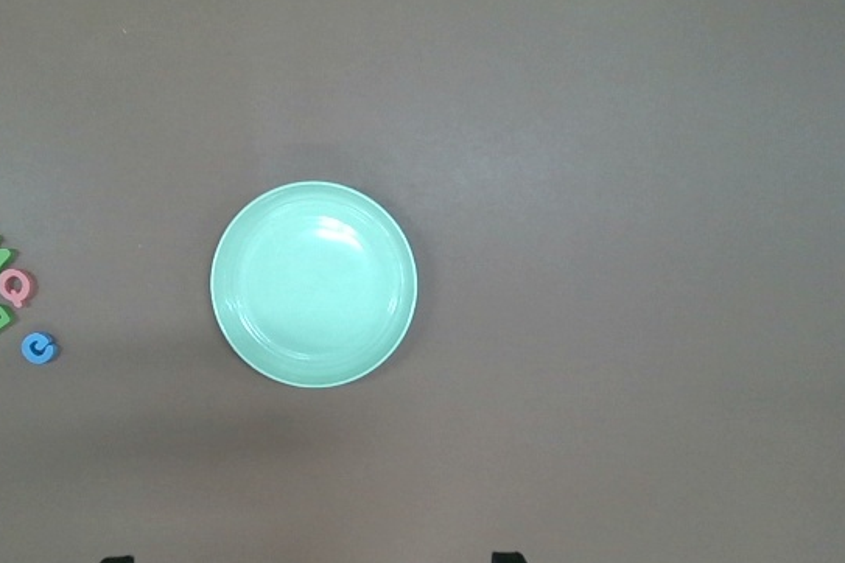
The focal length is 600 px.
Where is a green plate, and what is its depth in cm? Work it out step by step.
Position in the image: (313, 285)
Endpoints: (210, 285), (417, 285)
Size in the image = 417 - 210 = 207 px
Actual size ~ 19.9 cm
Distance = focal length * actual size / size in the image = 600 * 19.9 / 207 = 57.7 cm
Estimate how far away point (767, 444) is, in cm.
62.8
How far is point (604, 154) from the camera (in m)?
0.580
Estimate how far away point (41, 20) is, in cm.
56.3
